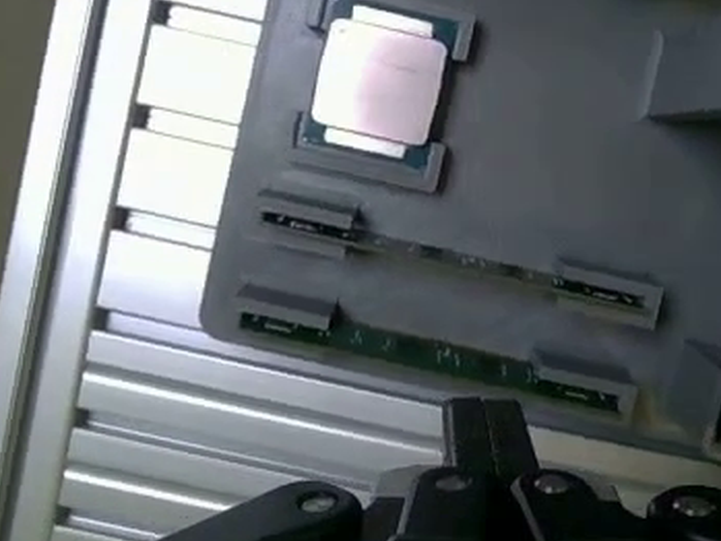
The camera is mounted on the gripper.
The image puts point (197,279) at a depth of 317mm.
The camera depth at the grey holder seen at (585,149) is 292mm.
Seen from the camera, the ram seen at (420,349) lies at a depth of 298mm.
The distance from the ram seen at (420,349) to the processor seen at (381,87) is 95mm.
